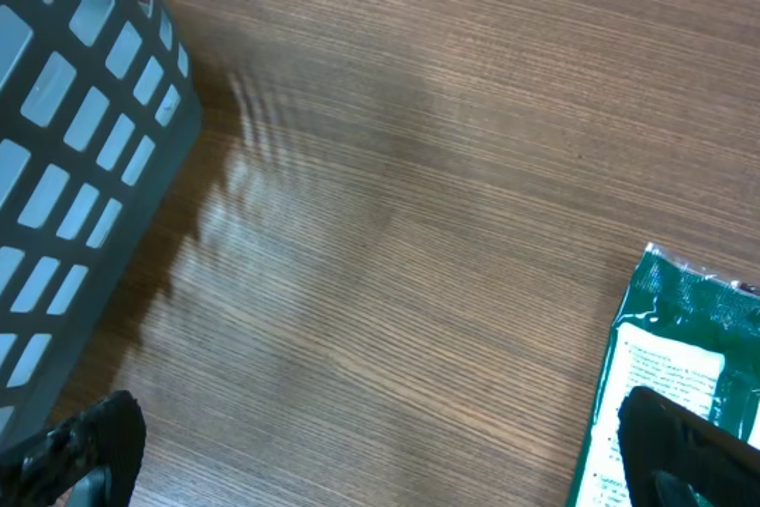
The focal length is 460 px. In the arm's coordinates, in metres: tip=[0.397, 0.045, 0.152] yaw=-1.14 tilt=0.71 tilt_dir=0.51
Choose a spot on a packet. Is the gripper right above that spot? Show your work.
Packet: at (714, 342)
Where the gripper would land: (400, 389)
Gap right in the picture ≈ 0.163 m
Gap up in the picture ≈ 0.025 m
Picture right, in the arm's axes = (cos(yaw), sin(yaw)) = (cos(-1.14), sin(-1.14)) = (0.418, -0.909)
Picture up, in the arm's axes = (-sin(yaw), cos(yaw)) = (0.909, 0.418)
Move = gap right × picture right + gap up × picture up = 0.163 × (0.418, -0.909) + 0.025 × (0.909, 0.418) = (0.091, -0.138) m
New position = tip + move = (0.397, 0.045) + (0.091, -0.138) = (0.488, -0.093) m
Distance to move = √(0.091² + (-0.138)²) = 0.165 m
Lined up (within 0.02 m)? 0.165 ≥ 0.02, so no
